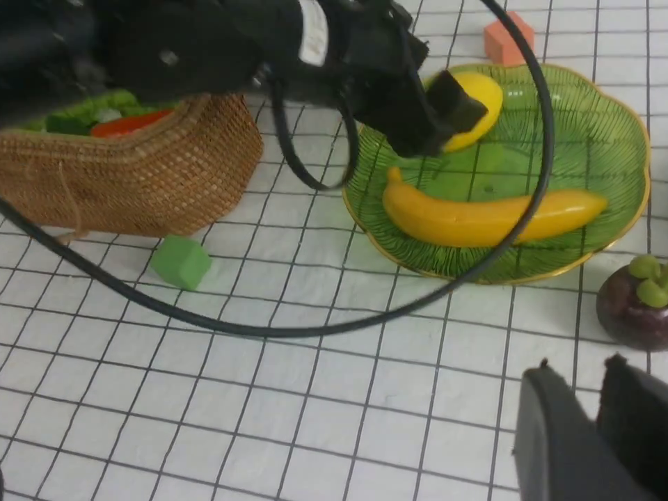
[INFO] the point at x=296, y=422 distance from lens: 19.1 in
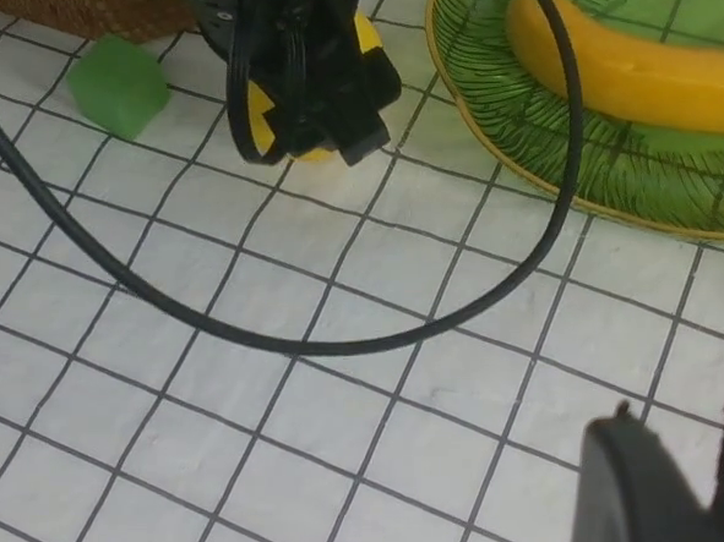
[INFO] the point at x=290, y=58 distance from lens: 15.9 in
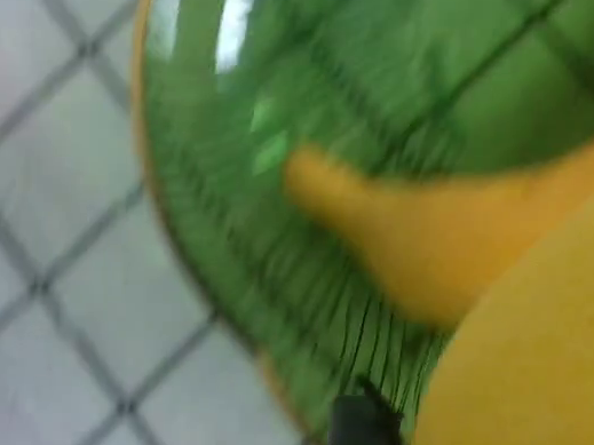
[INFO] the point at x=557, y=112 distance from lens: 10.2 in
